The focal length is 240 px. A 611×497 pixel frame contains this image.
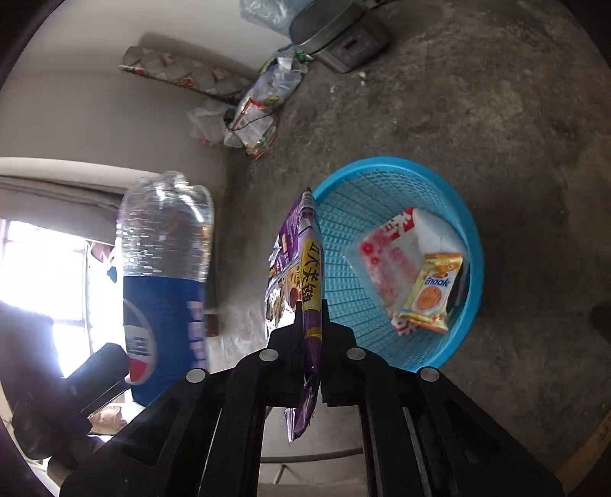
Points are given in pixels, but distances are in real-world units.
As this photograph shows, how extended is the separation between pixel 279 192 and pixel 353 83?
0.42 metres

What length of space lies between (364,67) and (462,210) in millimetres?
612

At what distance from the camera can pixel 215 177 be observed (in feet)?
3.73

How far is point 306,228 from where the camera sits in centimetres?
12.3

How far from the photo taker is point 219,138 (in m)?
1.05

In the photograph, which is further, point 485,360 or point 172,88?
point 172,88

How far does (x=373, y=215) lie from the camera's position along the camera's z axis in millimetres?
352

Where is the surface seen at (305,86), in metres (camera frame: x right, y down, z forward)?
(-0.028, -0.613, 0.715)

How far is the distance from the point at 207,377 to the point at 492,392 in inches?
17.41

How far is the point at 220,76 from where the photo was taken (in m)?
0.89

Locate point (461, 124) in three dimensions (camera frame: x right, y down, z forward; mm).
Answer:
(286, -246, 335)

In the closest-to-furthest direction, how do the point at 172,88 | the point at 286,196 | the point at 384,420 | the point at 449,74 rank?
the point at 384,420
the point at 449,74
the point at 286,196
the point at 172,88

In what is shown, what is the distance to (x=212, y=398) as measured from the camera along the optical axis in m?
0.06

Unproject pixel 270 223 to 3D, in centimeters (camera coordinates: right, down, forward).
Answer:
(-14.1, -9.6, 77.6)

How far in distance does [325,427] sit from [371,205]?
1.928 feet

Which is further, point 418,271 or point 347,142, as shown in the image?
point 347,142

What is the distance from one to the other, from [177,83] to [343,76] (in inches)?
34.39

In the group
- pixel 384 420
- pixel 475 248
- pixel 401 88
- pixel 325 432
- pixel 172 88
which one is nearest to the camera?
pixel 384 420

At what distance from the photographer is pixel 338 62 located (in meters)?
0.50

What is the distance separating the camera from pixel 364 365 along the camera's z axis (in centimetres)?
7.2

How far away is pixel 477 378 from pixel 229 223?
1.08m

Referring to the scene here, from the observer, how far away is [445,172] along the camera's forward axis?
36.8 cm

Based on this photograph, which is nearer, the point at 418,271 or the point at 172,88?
the point at 418,271
